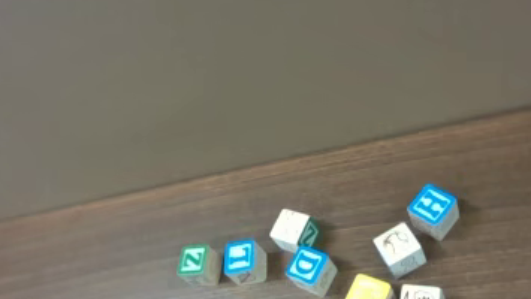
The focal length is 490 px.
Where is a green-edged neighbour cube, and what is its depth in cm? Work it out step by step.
Location: (201, 265)
Edge pixels: (198, 244), (198, 284)
Size in pixels = 284 - 244 = 40 px
Actual size: about 3.9 cm
Distance = focal length * actual size / size in pixels = 490 * 3.9 / 40 = 47.8 cm
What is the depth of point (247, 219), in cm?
51.2
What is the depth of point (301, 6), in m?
0.37
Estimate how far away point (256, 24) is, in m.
0.39
